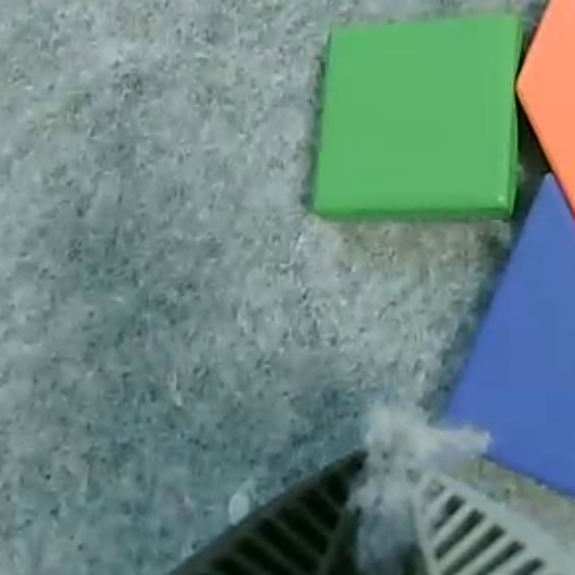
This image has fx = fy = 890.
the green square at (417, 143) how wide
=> About 3.6 centimeters.
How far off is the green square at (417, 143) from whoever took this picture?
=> About 15.6 centimeters.
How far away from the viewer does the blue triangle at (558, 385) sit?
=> About 13.9 centimeters.
